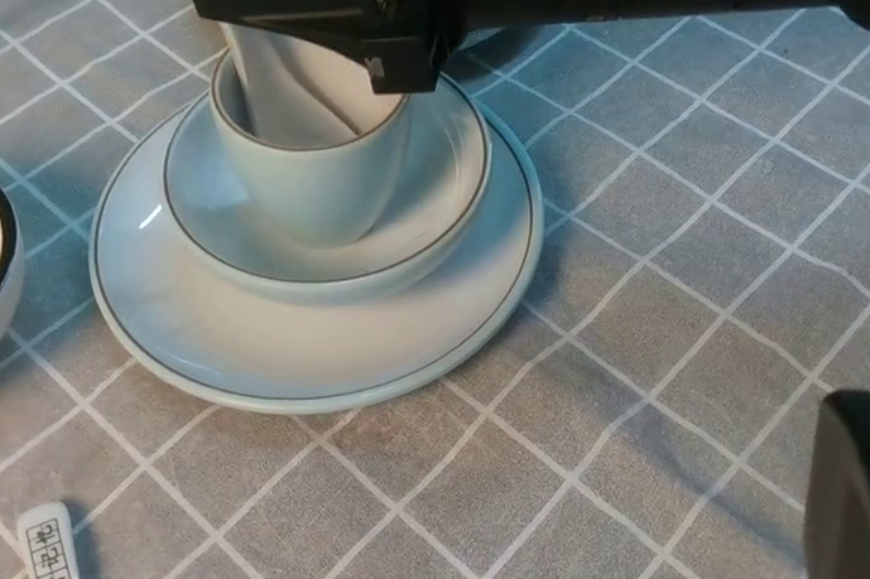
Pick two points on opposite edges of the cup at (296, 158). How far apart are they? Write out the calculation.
Physical span ≈ 6.8 cm
Edge pixels: (221, 142), (397, 180)
Span in pixels = √((397 - 221)² + (180 - 142)²) = 180 px
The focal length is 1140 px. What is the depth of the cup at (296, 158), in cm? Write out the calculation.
Depth = focal length × physical span / span in pixels = 1140 × 6.8 / 180 = 43.1 cm
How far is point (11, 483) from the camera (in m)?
0.40
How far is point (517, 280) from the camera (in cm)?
43.7
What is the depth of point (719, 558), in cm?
38.0
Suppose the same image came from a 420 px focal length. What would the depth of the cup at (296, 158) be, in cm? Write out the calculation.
Depth = focal length × physical span / span in pixels = 420 × 6.8 / 180 = 15.9 cm
